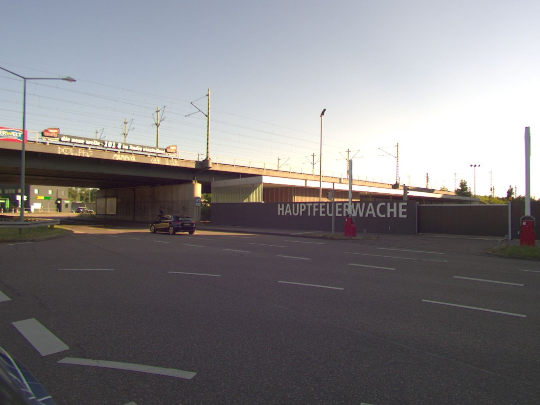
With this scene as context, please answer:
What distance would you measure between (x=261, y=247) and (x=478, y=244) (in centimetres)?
1134

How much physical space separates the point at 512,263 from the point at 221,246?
11821 mm

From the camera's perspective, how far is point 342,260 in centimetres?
1144

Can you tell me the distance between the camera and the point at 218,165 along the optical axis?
134 ft

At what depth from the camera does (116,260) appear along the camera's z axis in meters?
10.7

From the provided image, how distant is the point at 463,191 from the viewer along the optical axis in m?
77.2

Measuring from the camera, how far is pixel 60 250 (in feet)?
44.6

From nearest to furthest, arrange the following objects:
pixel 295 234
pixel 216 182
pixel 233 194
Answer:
pixel 295 234 → pixel 233 194 → pixel 216 182

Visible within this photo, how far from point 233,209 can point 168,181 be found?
9.89 meters

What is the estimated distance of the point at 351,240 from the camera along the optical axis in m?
20.5

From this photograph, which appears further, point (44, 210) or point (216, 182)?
point (44, 210)

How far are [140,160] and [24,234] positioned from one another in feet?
58.7

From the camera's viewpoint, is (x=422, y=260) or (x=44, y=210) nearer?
(x=422, y=260)

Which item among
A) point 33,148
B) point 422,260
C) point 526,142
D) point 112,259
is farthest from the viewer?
point 33,148

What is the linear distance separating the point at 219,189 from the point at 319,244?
21127mm

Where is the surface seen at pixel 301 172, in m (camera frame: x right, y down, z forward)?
(4.77, -4.29, 49.68)

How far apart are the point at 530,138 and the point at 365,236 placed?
9.79 meters

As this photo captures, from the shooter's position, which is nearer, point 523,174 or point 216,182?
point 523,174

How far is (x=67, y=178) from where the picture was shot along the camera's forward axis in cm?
4098

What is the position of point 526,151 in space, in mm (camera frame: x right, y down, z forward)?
(11945, -2290, 15162)

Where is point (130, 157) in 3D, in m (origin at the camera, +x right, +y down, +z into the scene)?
(-13.86, -4.34, 34.17)

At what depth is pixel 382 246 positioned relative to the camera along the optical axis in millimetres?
17518

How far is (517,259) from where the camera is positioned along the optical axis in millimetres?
12351
